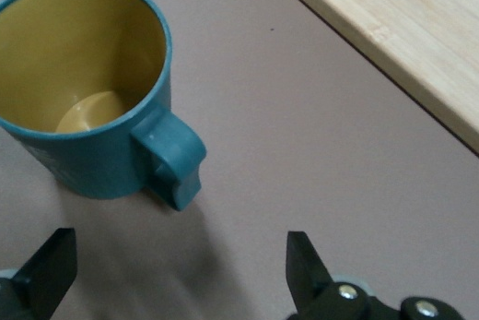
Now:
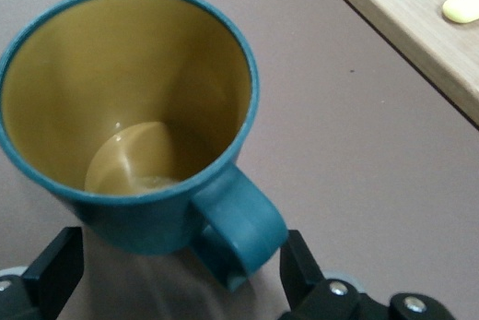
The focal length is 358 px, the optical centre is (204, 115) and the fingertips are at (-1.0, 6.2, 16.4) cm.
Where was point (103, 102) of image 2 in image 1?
[59, 77]
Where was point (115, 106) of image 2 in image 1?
[70, 80]
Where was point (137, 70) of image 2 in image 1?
[83, 48]
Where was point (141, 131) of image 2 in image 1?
[96, 100]
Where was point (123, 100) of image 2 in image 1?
[76, 75]
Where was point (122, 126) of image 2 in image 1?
[80, 98]
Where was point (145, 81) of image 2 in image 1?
[91, 56]
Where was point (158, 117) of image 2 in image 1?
[109, 87]
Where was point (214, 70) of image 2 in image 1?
[144, 40]
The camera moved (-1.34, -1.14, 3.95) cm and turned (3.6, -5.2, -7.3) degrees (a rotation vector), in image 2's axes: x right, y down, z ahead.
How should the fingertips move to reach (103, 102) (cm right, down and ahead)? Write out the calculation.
In image 1: (59, 77)
Lens distortion: small
With the camera's turn undone = (59, 77) rotated by (-3.6, 5.2, 7.3) degrees = (101, 85)
Shift in y = 85 - 102 = -17 px
Pixels from centre = 85 - 115 = -30 px
Depth = (focal length * move down - pixels from centre * move ahead) / shift = (358 * (-1.14) - (-30) * 3.95) / (-17) = (-408.12 - (-118.5)) / (-17) = -289.62 / (-17) = 17.0 cm
Right of the camera = (x - centre x) * depth / focal length = (103 - 204) * 17.0 / 358 = -4.8 cm
Down from the camera = (y - centre y) * depth / focal length = (102 - 115) * 17.0 / 358 = -0.6 cm
From the fingertips = (right, down, depth) - fingertips = (-4.8, -0.6, 17.0) - (-1.0, 6.2, 16.4) = (-3.8, -6.8, 0.6) cm
Between the fingers? no
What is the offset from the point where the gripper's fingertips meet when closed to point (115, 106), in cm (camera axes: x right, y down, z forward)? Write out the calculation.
In image 1: (70, 80)
Lens distortion: small
With the camera's turn undone = (70, 80) rotated by (-3.6, 5.2, 7.3) degrees = (110, 89)
Shift in y = 89 - 106 = -17 px
Pixels from centre = 89 - 115 = -26 px
Depth = (focal length * move down - pixels from centre * move ahead) / shift = (358 * (-1.14) - (-26) * 3.95) / (-17) = (-408.12 - (-102.7)) / (-17) = -305.42 / (-17) = 18.0 cm
Right of the camera = (x - centre x) * depth / focal length = (115 - 204) * 18.0 / 358 = -4.5 cm
Down from the camera = (y - centre y) * depth / focal length = (106 - 115) * 18.0 / 358 = -0.5 cm
From the fingertips = (right, down, depth) - fingertips = (-4.5, -0.5, 18.0) - (-1.0, 6.2, 16.4) = (-3.5, -6.7, 1.6) cm
Between the fingers? no
